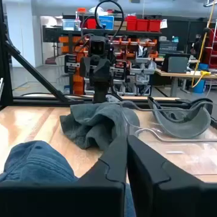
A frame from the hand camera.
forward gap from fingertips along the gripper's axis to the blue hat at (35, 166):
11.6 centimeters
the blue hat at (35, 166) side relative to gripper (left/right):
left
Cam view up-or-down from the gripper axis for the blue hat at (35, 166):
down
